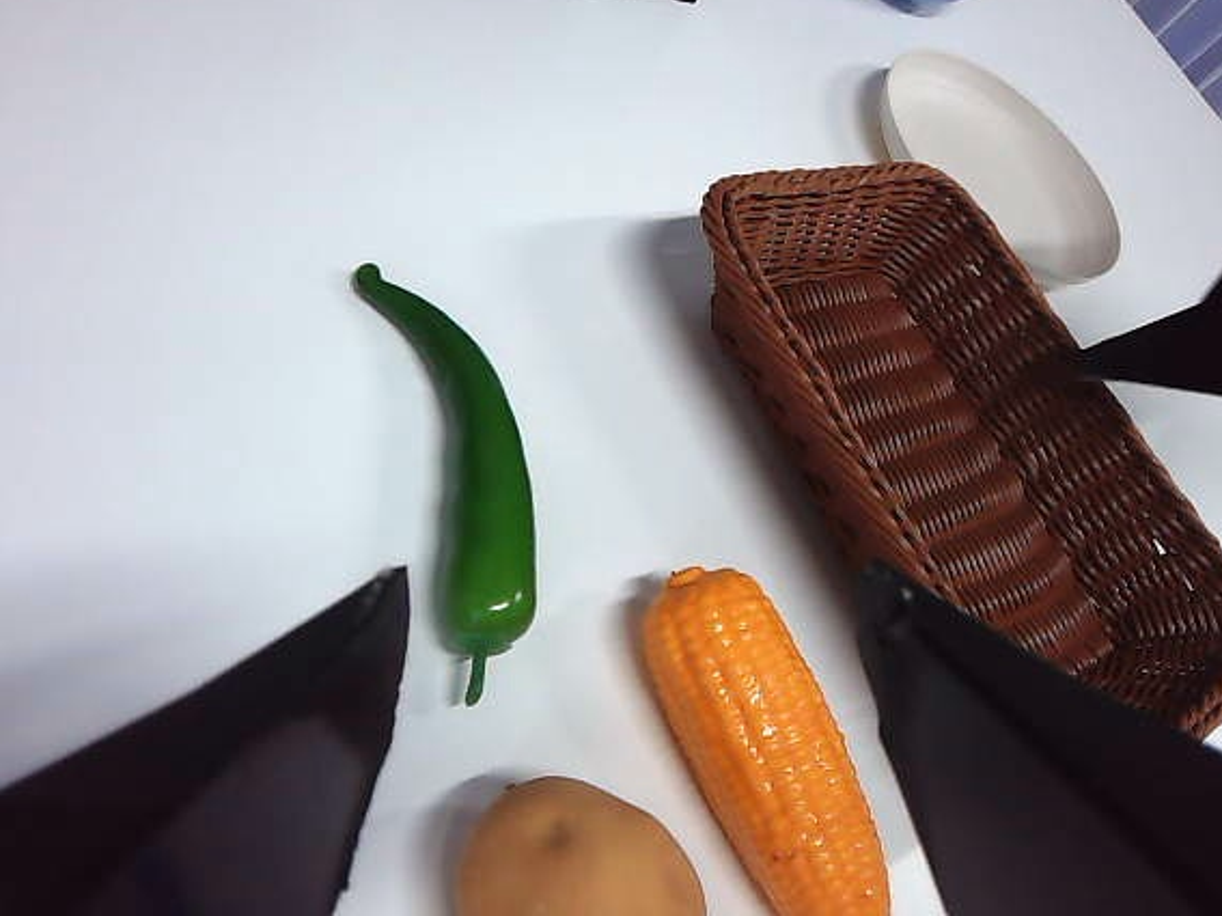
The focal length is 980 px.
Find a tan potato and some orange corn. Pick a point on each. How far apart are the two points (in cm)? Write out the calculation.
Tan potato: pixel (578, 854), depth ≈ 26.3 cm
Orange corn: pixel (768, 746), depth ≈ 31.9 cm
Difference in the image plane ≈ 5.9 cm
Depth difference = 31.9 − 26.3 = 5.6 cm
Distance = √(difference in the image plane² + depth difference²) = √(5.9² + 5.6²) = 8.1 cm
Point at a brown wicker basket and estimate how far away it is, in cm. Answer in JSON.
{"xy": [964, 423], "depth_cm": 51.2}
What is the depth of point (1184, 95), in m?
1.002
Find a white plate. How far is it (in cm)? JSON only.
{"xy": [1001, 164], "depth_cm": 71.9}
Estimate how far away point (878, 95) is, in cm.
70.1
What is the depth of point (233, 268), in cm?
38.1
